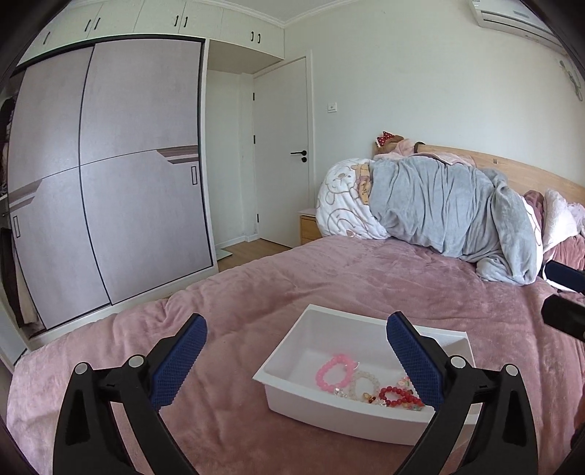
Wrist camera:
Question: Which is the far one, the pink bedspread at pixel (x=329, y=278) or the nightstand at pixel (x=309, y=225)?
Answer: The nightstand

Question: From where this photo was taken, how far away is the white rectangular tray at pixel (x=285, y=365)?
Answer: 0.318 meters

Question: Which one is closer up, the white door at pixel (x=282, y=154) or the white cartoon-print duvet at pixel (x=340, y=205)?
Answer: The white cartoon-print duvet

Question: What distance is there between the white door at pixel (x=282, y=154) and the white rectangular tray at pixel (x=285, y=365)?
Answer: 2.189 meters

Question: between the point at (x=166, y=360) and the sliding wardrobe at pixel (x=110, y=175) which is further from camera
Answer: The sliding wardrobe at pixel (x=110, y=175)

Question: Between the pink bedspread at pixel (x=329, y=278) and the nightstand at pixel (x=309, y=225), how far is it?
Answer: 1.016 meters

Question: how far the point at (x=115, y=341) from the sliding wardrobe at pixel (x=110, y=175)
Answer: 1.255 meters

